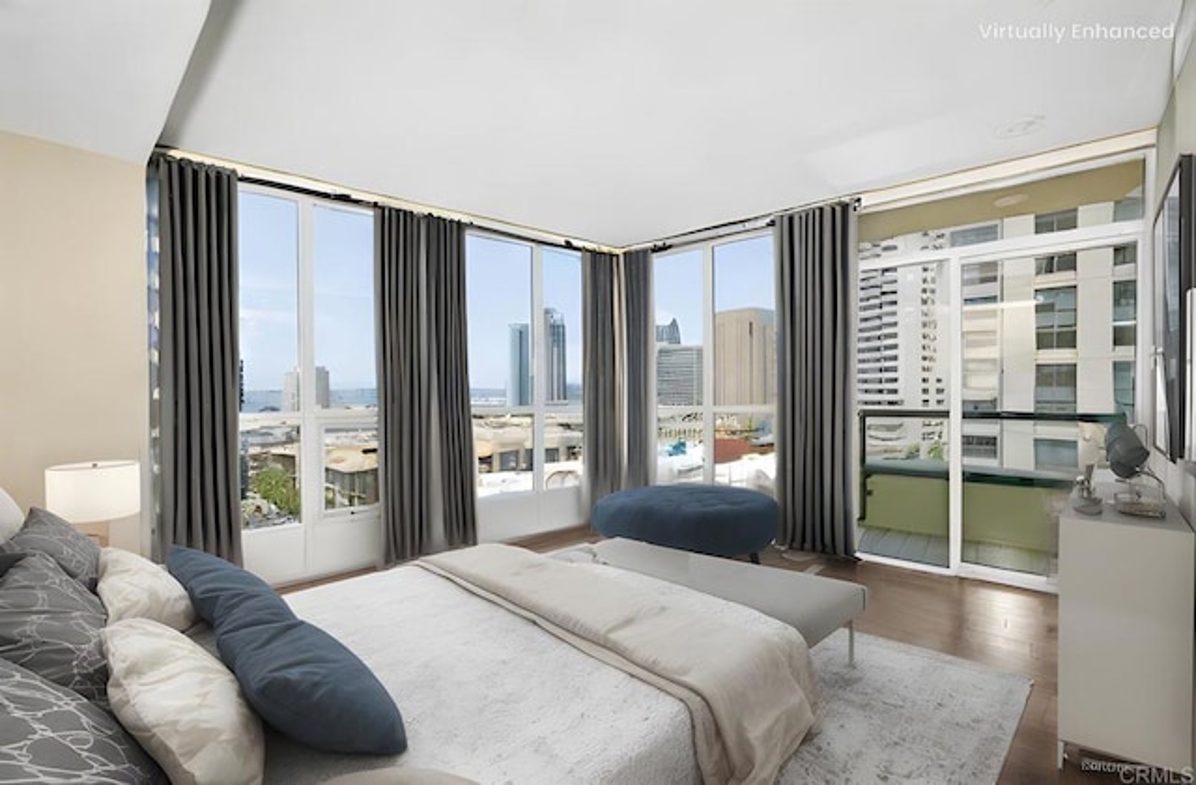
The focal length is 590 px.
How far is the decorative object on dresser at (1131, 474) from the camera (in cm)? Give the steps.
Edges: (1123, 419), (1139, 516)
Actual span ≈ 34.6 cm
Apparent span = √((1139 − 1123)² + (516 − 419)²) = 98 px
Depth = focal length × actual span / apparent span = 590 × 34.6 / 98 = 208.3 cm
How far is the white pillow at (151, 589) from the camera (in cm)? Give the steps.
Edges: (96, 593), (187, 593)
Actual span ≈ 24.6 cm
Apparent span = 187 − 96 = 91 px
Depth = focal length × actual span / apparent span = 590 × 24.6 / 91 = 159.5 cm
